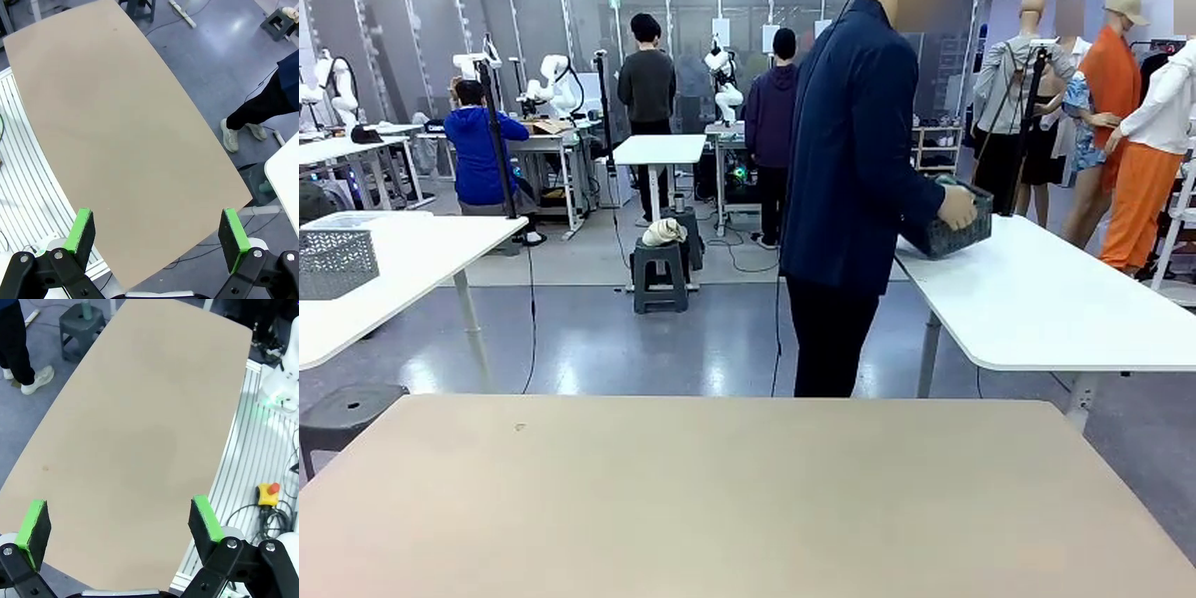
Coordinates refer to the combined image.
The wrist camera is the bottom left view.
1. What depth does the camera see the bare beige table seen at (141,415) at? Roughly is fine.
0.85 m
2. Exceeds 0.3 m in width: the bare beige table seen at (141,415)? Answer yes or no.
Yes
